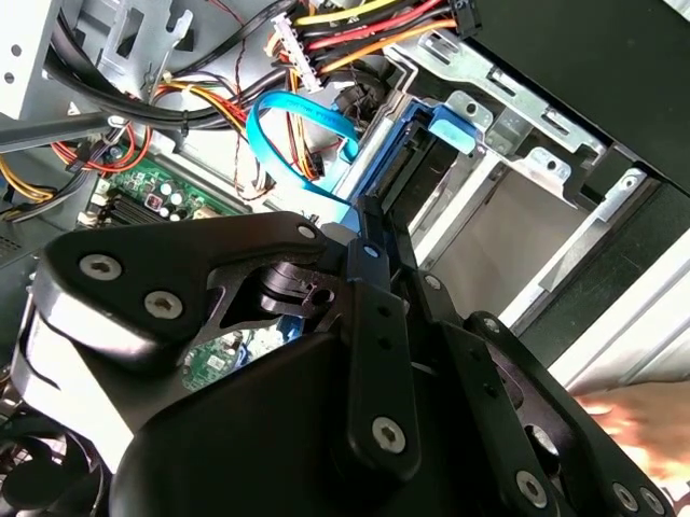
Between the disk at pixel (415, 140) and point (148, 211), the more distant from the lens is point (148, 211).
